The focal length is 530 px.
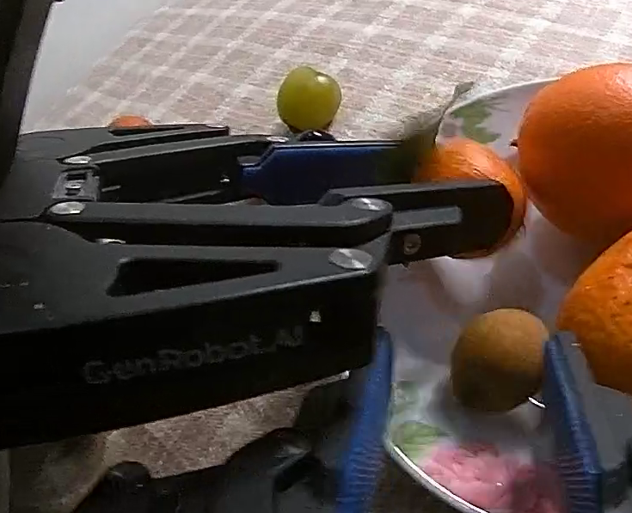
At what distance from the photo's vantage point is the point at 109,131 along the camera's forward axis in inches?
6.31

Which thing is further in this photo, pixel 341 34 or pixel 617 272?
pixel 341 34

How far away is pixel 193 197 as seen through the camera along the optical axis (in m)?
0.15

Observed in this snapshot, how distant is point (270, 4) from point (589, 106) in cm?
31.3

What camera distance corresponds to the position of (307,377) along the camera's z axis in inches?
3.17

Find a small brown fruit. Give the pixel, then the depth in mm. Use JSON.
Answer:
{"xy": [499, 359], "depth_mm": 106}

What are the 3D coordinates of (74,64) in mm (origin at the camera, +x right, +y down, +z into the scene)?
(-240, -169, 442)

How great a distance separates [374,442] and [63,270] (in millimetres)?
57

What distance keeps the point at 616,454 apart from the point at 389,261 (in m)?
0.06

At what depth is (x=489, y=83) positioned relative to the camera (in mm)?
254

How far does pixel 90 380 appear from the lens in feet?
0.22

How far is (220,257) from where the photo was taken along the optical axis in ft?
0.27

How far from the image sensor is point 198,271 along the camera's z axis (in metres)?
0.08

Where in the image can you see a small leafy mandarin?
[465,168]

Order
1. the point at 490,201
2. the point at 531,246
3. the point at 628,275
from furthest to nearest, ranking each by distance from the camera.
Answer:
the point at 531,246
the point at 490,201
the point at 628,275

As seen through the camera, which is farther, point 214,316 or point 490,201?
point 490,201

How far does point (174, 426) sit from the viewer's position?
19.4cm

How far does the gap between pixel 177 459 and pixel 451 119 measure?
0.17 m

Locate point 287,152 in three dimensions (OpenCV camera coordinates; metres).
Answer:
(-0.009, -0.030, 0.152)
